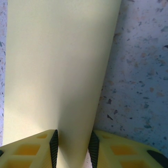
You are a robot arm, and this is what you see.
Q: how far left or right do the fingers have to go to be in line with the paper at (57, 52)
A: 12 mm to the left
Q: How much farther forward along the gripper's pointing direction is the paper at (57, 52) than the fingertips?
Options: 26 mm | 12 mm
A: 26 mm
